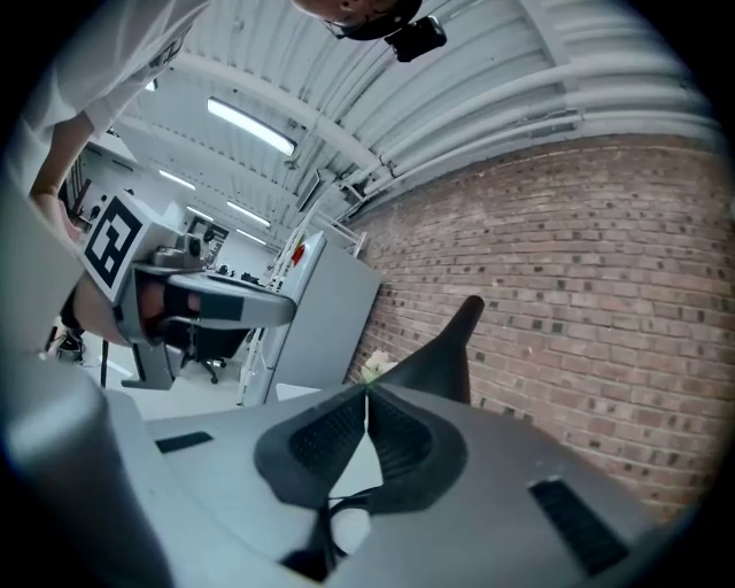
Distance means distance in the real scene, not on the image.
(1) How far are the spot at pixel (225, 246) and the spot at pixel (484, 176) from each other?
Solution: 739 cm
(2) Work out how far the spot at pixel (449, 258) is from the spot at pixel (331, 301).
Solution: 75 cm
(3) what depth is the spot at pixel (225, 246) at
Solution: 516 cm
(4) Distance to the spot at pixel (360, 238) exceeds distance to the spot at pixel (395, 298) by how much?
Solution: 58 cm
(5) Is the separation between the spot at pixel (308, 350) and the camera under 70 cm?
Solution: No
